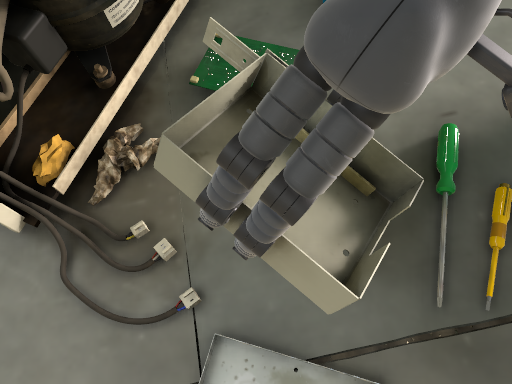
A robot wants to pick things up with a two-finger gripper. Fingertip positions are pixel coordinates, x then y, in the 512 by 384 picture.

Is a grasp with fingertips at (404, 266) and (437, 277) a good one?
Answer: No

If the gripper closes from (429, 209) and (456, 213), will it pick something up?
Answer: Yes

